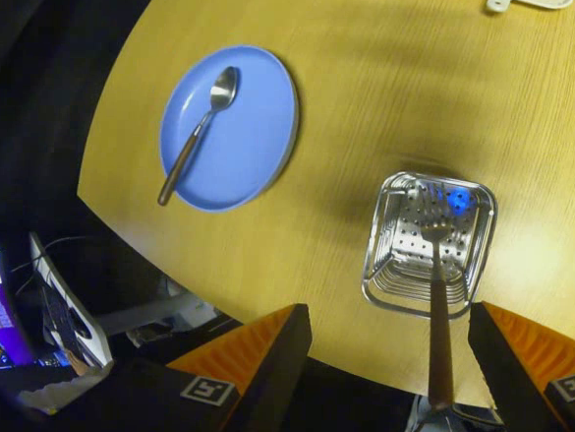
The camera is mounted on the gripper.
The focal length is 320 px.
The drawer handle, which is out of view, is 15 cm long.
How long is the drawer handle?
The drawer handle is 15 cm long.
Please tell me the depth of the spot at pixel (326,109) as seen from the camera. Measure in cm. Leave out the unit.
31.0
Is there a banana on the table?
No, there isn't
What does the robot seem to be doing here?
It seems to be picking up the fork from the metal basket or placing it there.
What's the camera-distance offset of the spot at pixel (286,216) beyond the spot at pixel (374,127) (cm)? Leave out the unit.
5.3
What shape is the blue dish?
Round
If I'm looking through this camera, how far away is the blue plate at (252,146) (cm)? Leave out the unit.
35.0
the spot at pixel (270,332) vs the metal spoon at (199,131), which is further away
metal spoon at (199,131)
